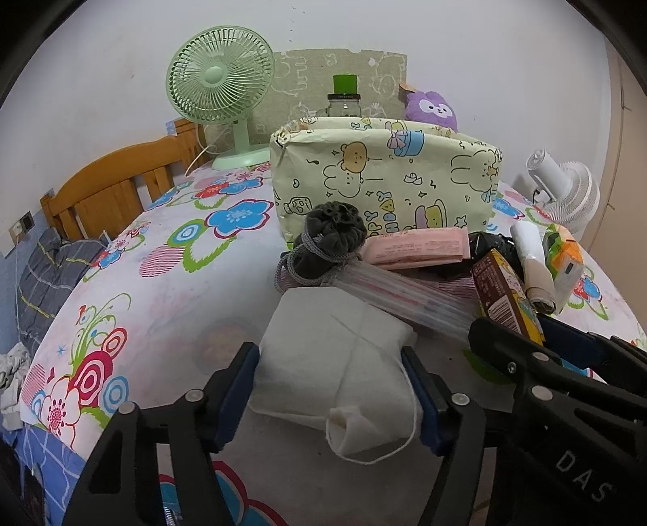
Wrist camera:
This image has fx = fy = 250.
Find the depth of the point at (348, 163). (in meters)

roughly 0.169 meters

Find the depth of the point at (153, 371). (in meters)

roughly 0.126 meters

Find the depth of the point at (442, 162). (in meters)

roughly 0.165 meters

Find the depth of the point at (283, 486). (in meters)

roughly 0.083 meters

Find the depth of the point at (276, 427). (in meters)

roughly 0.106 meters

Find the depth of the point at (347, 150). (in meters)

roughly 0.162 meters

